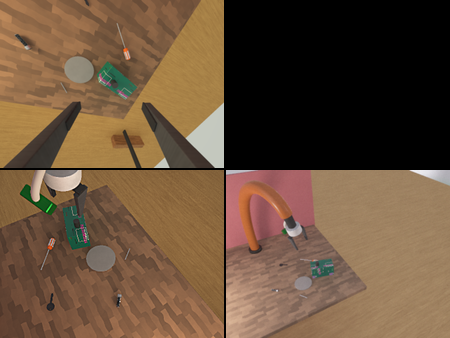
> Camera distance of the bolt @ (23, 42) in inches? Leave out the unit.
9.0
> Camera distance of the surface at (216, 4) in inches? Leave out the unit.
46.6
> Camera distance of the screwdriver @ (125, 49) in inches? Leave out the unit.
12.0
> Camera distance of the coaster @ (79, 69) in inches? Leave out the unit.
12.0
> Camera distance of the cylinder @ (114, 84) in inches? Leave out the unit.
9.9
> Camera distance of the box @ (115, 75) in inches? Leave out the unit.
10.6
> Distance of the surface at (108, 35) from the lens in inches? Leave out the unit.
11.2
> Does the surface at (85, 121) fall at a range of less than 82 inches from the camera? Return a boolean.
True
